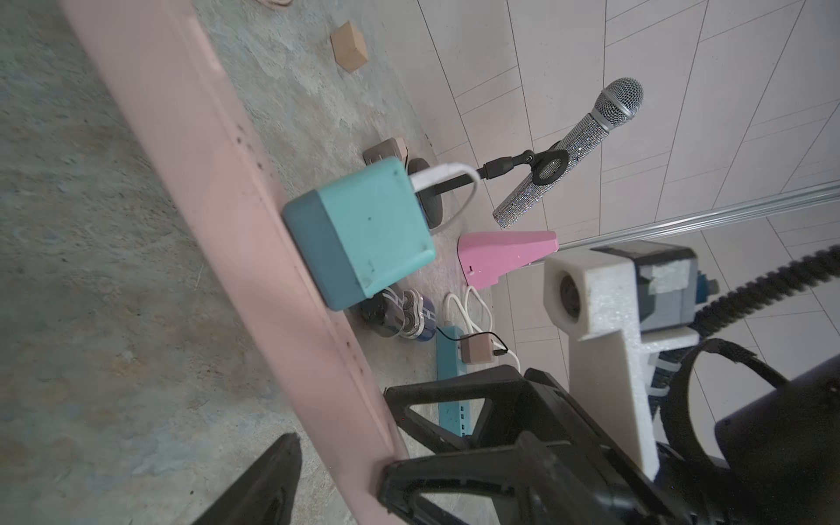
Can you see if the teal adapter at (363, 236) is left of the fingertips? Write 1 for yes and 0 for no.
1
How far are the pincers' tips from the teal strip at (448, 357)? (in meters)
0.338 meters
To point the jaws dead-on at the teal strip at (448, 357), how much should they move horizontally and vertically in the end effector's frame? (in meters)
right by 0.059 meters and down by 0.201 meters
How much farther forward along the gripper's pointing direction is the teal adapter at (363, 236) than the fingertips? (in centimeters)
2.9 centimeters
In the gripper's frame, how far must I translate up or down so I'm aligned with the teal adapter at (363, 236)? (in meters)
up by 0.055 meters
